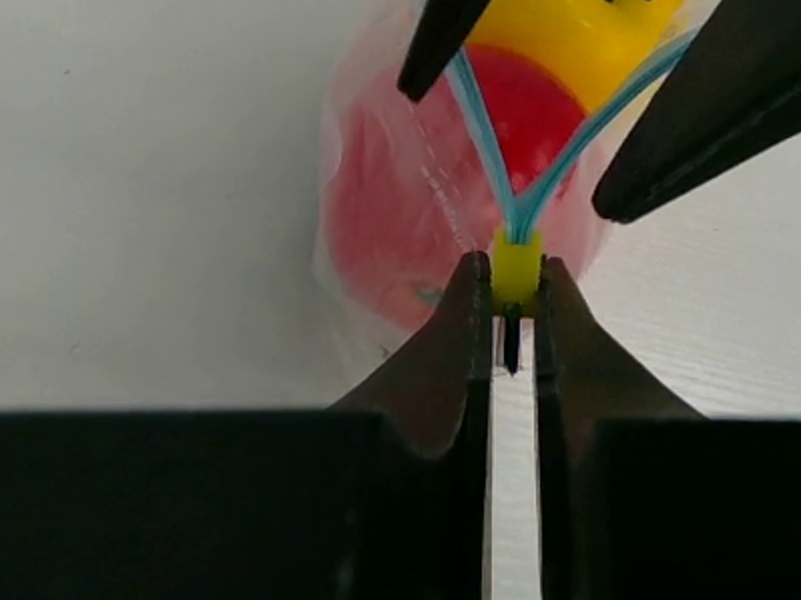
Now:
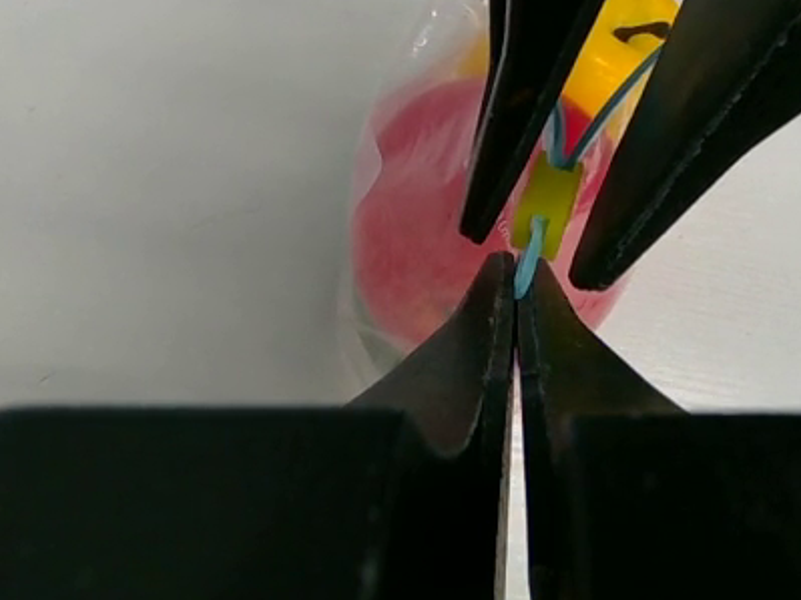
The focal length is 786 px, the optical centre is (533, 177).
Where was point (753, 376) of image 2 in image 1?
[784, 372]
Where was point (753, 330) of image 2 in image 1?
[787, 325]
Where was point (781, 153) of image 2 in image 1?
out of view
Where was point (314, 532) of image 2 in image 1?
on the gripper
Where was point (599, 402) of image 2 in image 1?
on the gripper
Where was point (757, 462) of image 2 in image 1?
on the gripper
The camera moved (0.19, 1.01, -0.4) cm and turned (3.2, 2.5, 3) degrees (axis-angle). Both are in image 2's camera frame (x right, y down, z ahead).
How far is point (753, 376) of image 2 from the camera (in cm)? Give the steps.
In image 1: (784, 372)
Lens distortion: small
Without the rotation = (784, 372) rotated by (-3.2, -2.5, -3) degrees = (761, 404)
Parallax in y = 404 − 376 = 28 px
Pixels from centre = 404 − 177 = 227 px
Depth = (focal length × move down − pixels from centre × move ahead) / parallax = (786 × 1.01 − 227 × (-0.4)) / 28 = (793.86 − (-90.8)) / 28 = 884.66 / 28 = 31.6 cm
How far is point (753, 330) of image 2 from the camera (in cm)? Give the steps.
In image 1: (787, 325)
Lens distortion: small
Without the rotation = (787, 325) rotated by (-3.2, -2.5, -3) degrees = (761, 356)
Parallax in y = 356 − 330 = 26 px
Pixels from centre = 356 − 177 = 179 px
Depth = (focal length × move down − pixels from centre × move ahead) / parallax = (786 × 1.01 − 179 × (-0.4)) / 26 = (793.86 − (-71.6)) / 26 = 865.46 / 26 = 33.3 cm
